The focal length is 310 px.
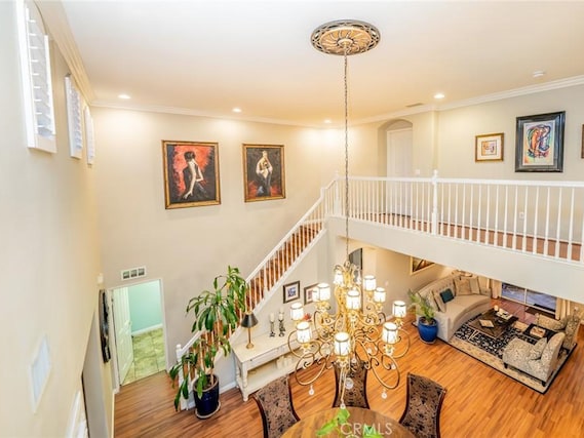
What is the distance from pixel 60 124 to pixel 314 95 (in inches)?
140

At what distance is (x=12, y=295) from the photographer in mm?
1278

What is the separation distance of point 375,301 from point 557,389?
4.72 m

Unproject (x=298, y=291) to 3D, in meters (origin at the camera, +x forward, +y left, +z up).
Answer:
(6.46, -0.14, -1.52)

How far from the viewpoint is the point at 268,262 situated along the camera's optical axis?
19.9ft

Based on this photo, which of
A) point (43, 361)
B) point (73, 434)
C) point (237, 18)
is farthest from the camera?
point (237, 18)

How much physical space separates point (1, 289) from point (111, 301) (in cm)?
528

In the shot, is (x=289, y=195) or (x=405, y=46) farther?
(x=289, y=195)

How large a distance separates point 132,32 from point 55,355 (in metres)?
2.67

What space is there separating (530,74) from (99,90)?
616 centimetres

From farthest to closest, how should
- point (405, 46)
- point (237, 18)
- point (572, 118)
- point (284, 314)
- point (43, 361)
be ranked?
1. point (284, 314)
2. point (572, 118)
3. point (405, 46)
4. point (237, 18)
5. point (43, 361)

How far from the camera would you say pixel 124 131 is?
552 centimetres

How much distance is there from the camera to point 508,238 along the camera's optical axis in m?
4.65

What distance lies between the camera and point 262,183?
23.4 ft

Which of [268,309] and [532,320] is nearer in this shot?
[268,309]

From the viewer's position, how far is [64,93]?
9.61 ft

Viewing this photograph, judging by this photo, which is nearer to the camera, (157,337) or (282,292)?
(282,292)

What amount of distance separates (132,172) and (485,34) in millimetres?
5509

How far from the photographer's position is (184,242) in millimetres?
6210

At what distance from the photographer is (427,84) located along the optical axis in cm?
457

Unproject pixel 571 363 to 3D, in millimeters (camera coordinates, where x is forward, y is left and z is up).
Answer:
(5806, -5450, -2823)

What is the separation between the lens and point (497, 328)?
22.9ft

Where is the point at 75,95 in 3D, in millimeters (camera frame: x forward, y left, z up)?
(3363, 2276, 1298)
